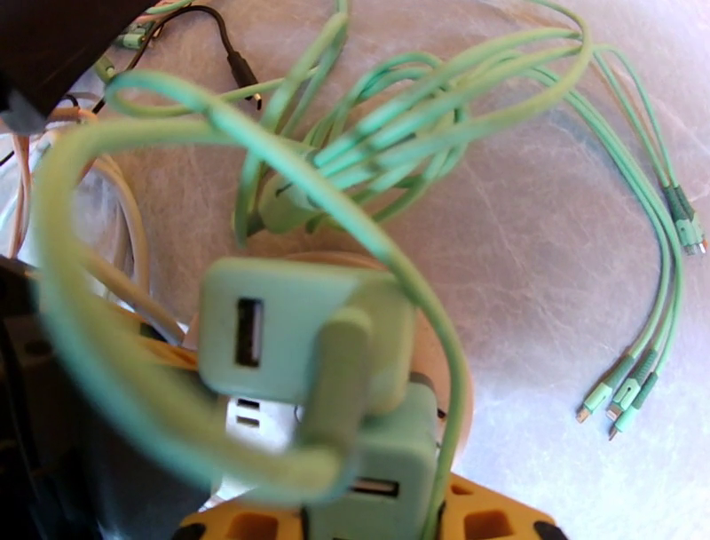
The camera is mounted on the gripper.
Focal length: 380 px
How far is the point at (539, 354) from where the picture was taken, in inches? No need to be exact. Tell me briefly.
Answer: The z-distance from the camera to the point at (539, 354) is 5 inches.
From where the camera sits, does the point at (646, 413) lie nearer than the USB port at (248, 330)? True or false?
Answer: false
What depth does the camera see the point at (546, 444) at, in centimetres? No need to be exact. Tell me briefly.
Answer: In this image, the depth of the point at (546, 444) is roughly 14 centimetres.
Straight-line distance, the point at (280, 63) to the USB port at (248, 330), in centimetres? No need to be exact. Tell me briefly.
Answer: The 3D distance between the point at (280, 63) and the USB port at (248, 330) comes to 12 centimetres.
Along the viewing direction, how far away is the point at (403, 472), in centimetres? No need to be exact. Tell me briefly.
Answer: In this image, the depth of the point at (403, 472) is roughly 6 centimetres.
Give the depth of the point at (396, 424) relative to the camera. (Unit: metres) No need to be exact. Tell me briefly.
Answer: The camera is separated from the point at (396, 424) by 0.07 metres.
